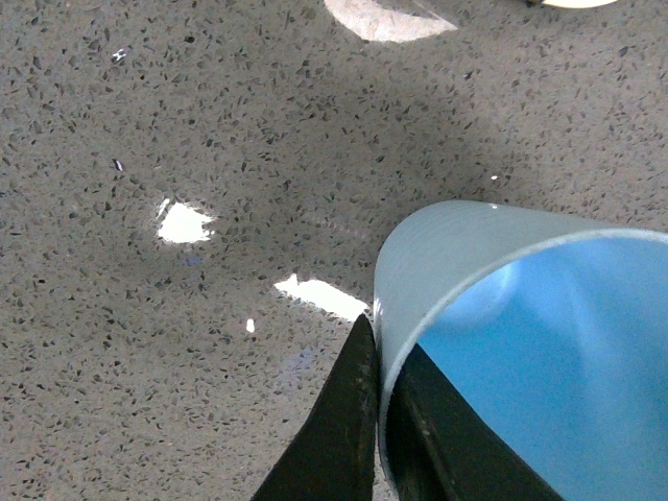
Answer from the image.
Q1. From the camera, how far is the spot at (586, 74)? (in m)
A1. The distance between the lens and the spot at (586, 74) is 0.161 m.

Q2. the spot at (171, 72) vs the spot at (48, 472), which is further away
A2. Between the spot at (171, 72) and the spot at (48, 472), the more distant from the lens is the spot at (48, 472).

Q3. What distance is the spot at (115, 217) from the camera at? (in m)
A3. The spot at (115, 217) sits 0.139 m from the camera.

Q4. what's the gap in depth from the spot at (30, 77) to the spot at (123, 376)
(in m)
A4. The depth gap between the spot at (30, 77) and the farther spot at (123, 376) is 0.029 m.

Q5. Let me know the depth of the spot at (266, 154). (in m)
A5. In camera coordinates, the spot at (266, 154) has a depth of 0.144 m.

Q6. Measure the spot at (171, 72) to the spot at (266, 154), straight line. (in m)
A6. The actual distance between the spot at (171, 72) and the spot at (266, 154) is close to 0.039 m.

